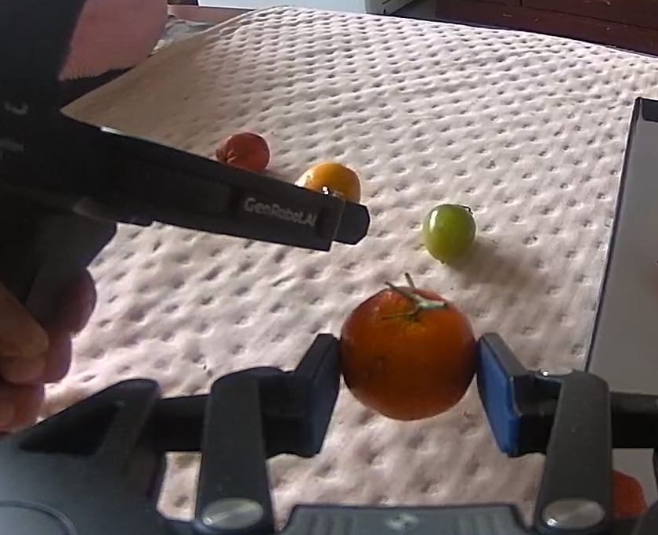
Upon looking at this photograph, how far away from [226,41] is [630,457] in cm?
57.4

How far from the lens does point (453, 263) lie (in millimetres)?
296

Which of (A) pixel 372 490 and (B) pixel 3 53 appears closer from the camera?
(B) pixel 3 53

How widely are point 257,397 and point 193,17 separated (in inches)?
29.34

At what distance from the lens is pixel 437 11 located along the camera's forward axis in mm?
1860

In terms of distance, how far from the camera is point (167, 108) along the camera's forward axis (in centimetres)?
48.4

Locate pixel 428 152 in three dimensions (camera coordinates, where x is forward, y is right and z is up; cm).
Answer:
(38.0, 6.6, 7.7)

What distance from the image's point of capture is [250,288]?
0.304 metres

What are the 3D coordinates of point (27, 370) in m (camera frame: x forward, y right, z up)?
(0.163, -0.095, -0.034)

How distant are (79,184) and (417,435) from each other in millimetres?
156

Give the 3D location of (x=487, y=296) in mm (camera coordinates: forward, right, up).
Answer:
(274, 76, -15)

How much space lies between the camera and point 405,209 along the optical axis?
33.7 centimetres

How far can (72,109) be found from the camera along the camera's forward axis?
1.679 ft

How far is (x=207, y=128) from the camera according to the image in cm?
44.6

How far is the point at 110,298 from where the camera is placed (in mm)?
309

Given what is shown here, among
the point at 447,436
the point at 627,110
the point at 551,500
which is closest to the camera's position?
the point at 551,500

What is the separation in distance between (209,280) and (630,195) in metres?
0.246

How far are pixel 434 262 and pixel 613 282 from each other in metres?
0.093

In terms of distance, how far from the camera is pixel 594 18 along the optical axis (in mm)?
1506

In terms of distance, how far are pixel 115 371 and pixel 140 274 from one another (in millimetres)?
72

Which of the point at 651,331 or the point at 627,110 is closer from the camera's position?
the point at 651,331

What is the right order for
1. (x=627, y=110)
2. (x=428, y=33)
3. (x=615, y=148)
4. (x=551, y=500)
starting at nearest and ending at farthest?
1. (x=551, y=500)
2. (x=615, y=148)
3. (x=627, y=110)
4. (x=428, y=33)
